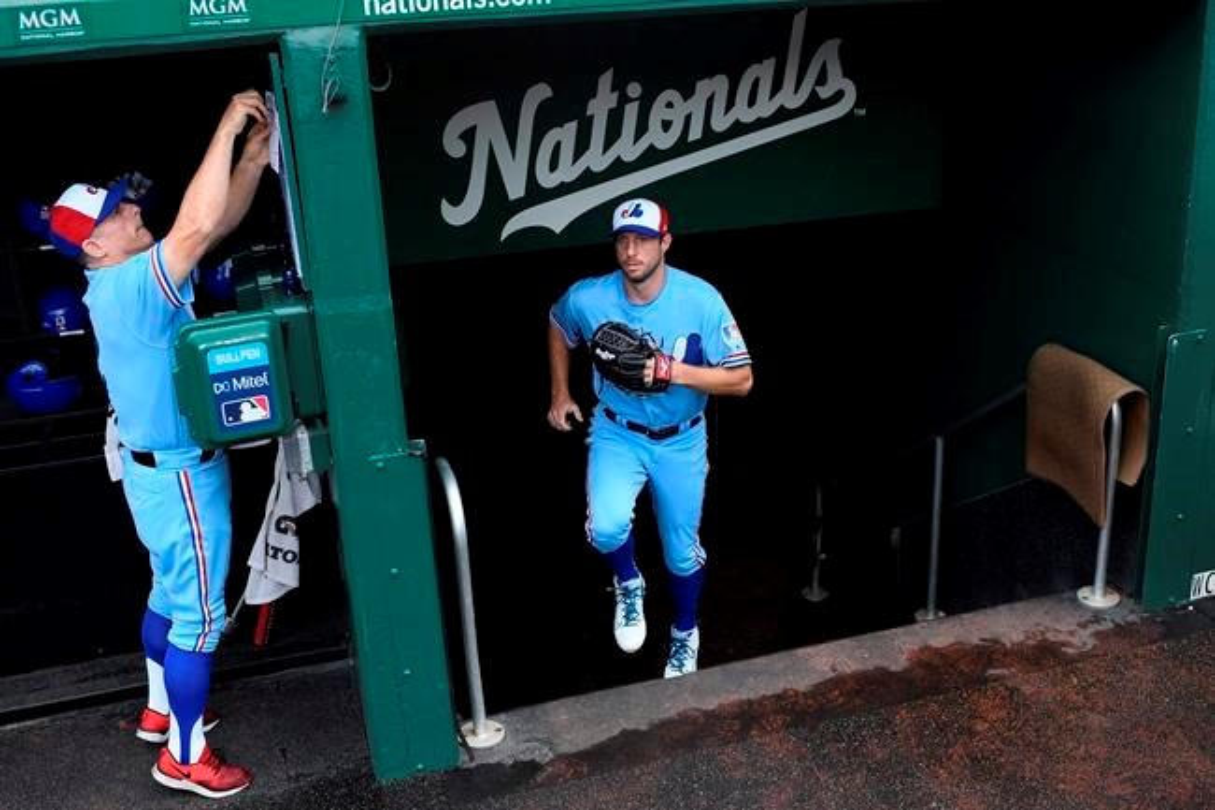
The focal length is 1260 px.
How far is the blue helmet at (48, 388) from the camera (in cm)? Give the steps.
Endpoints: (5, 387), (81, 387)
Actual size ≈ 28.8 cm
Apparent size = 81 - 5 = 76 px
Distance = focal length × actual size / apparent size = 1260 × 28.8 / 76 = 477.5 cm
